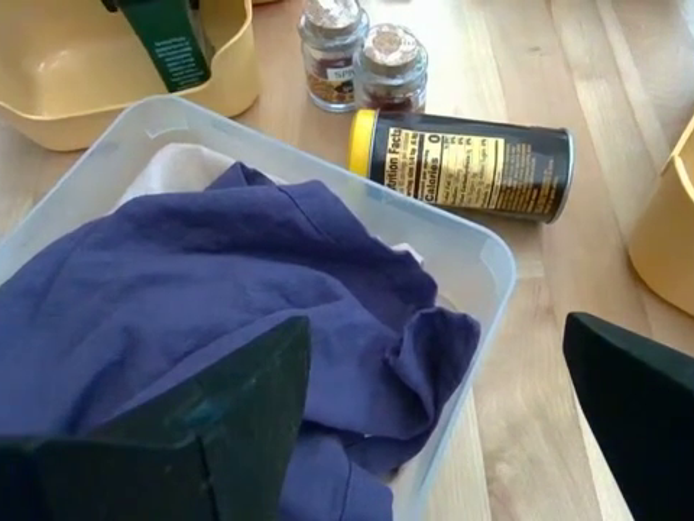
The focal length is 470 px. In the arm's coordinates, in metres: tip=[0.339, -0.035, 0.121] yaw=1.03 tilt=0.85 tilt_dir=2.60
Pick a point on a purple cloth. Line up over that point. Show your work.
Purple cloth: pixel (204, 306)
Going straight down, the gripper lands at: (416, 409)
Gap right in the picture ≈ -0.074 m
Gap up in the picture ≈ 0.029 m
Picture right, in the arm's axes = (cos(yaw), sin(yaw)) = (cos(1.03), sin(1.03)) = (0.515, 0.857)
Picture up, in the arm's axes = (-sin(yaw), cos(yaw)) = (-0.857, 0.515)
Move = gap right × picture right + gap up × picture up = -0.074 × (0.515, 0.857) + 0.029 × (-0.857, 0.515) = (-0.063, -0.048) m
Target = tip + move = (0.339, -0.035) + (-0.063, -0.048) = (0.276, -0.083) m
Length of the move = √((-0.063)² + (-0.048)²) = 0.079 m
Lined up already (within 0.02 m)? 0.079 ≥ 0.02, so no
